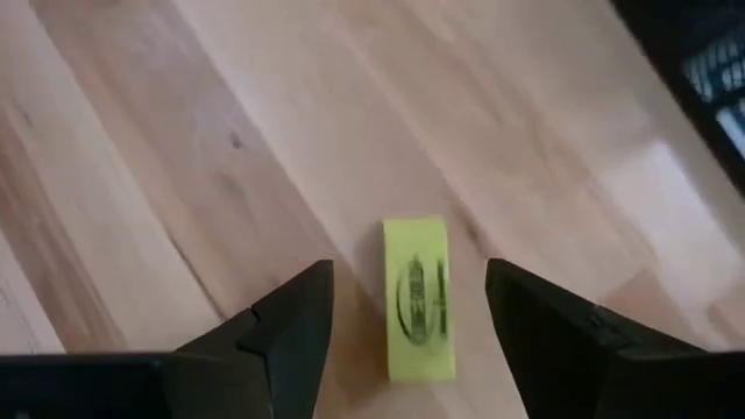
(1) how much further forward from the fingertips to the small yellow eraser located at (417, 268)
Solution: About 0.8 cm.
